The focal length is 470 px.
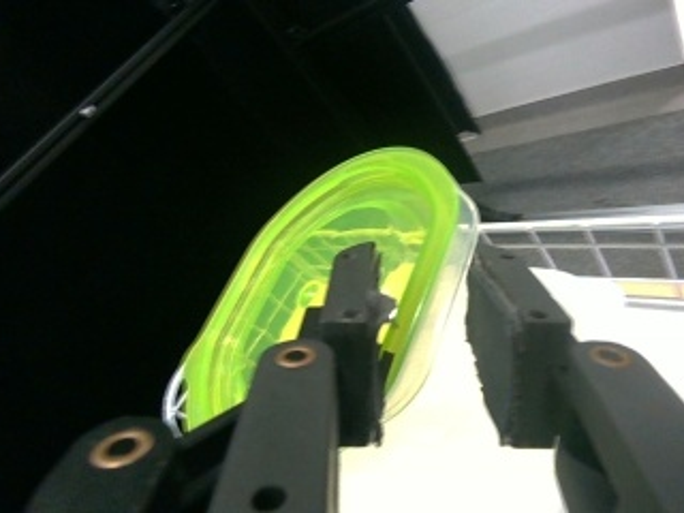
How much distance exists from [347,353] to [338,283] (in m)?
0.017

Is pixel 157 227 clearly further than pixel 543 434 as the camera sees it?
Yes

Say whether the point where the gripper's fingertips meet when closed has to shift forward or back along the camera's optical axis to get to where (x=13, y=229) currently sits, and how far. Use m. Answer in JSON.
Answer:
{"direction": "forward", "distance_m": 0.829}

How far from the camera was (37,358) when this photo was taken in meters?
0.978

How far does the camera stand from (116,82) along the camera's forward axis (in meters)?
1.008

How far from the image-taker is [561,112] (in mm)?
1650

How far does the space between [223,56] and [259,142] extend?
0.709ft

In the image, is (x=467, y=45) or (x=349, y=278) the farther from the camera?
(x=467, y=45)

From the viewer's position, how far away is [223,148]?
1178mm

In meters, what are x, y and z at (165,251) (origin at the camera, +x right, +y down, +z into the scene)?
(-0.404, -0.012, 1.116)

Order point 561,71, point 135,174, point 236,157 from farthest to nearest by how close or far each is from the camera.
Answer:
point 561,71
point 236,157
point 135,174

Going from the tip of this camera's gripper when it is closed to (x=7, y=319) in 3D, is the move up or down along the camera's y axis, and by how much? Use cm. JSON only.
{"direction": "down", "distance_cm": 11.4}

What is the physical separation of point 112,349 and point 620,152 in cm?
149.5

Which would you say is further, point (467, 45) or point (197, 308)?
point (467, 45)

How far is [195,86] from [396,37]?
69.6 centimetres

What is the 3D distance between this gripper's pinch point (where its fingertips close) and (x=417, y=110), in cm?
151.3

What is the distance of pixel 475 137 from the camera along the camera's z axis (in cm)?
187.7

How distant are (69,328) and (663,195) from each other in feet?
4.880

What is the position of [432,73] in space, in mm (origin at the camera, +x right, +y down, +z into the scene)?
(336, -671, 1680)

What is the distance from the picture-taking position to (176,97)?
109.4 centimetres

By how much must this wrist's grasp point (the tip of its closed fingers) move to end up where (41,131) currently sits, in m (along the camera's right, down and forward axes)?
(-0.606, -0.253, 0.855)

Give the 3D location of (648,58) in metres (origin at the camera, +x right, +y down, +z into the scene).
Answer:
(0.968, -0.625, 1.373)

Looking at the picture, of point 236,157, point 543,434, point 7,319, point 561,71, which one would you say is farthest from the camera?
point 561,71

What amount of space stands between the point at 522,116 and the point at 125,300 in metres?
1.506

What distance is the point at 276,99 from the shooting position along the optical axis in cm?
123.7

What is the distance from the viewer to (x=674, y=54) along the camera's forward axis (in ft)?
4.371

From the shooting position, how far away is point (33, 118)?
957 mm
